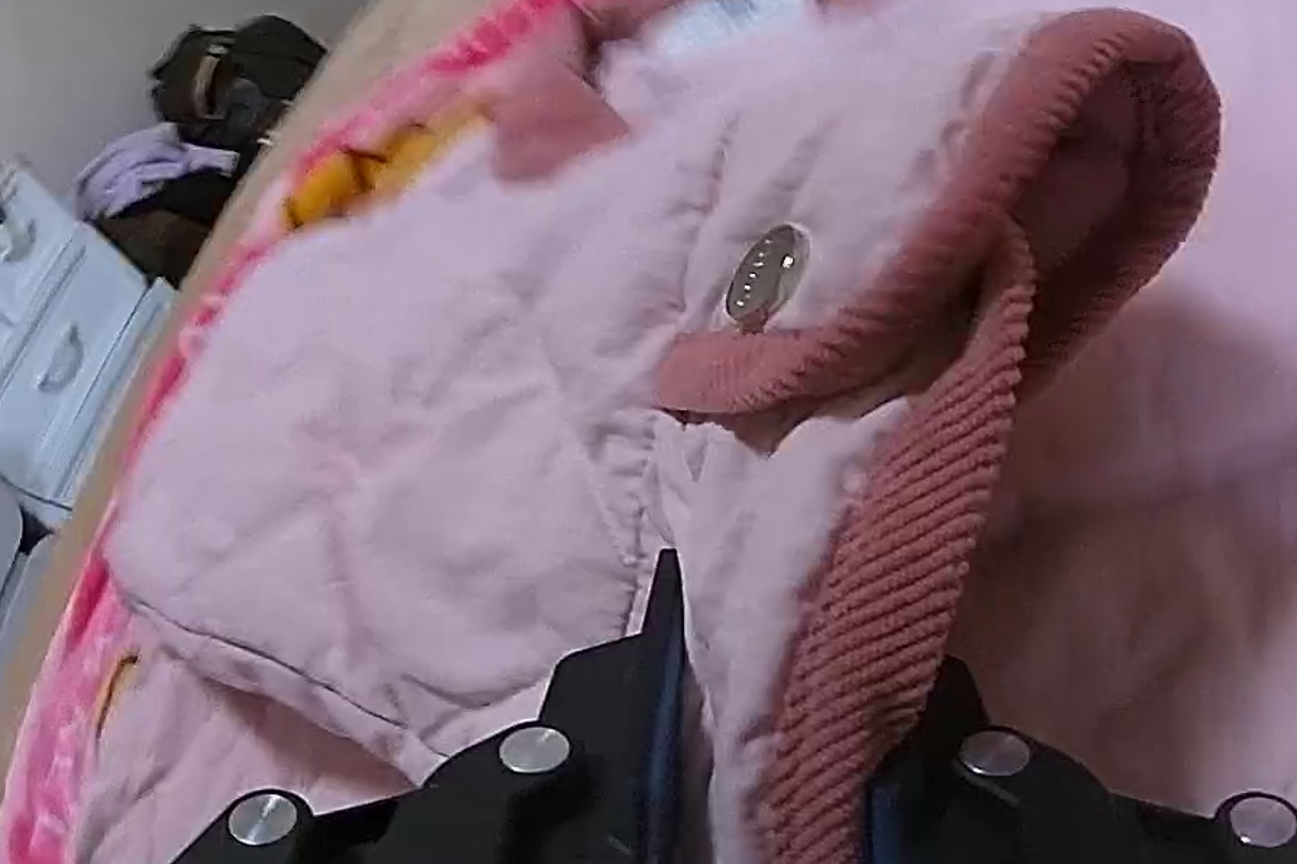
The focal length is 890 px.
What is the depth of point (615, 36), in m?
0.43
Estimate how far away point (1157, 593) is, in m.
0.14
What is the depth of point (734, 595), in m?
0.09
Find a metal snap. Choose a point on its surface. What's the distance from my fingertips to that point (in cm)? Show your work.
Where the fingertips would meet: at (769, 604), depth ≈ 12.9 cm
Metal snap: at (765, 293), depth ≈ 10.7 cm
Ahead = object depth - fingertip depth = 10.7 - 12.9 = -2.2 cm
Right of the fingertips ≈ -0.1 cm
Down from the fingertips ≈ -4.4 cm
Distance = √(ahead² + right² + down²) = √((-2.2)² + (-0.1)² + (-4.4)²) = 4.9 cm
